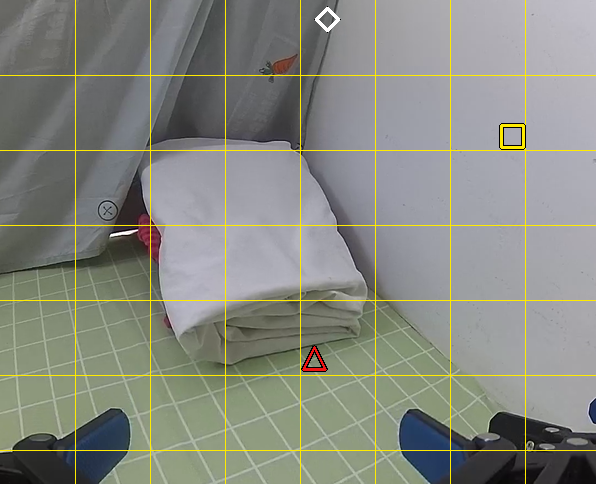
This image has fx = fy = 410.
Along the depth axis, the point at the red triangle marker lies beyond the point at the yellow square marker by 8.4 cm.
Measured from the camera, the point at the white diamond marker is 54.4 cm away.
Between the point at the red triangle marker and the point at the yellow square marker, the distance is 32.4 cm.
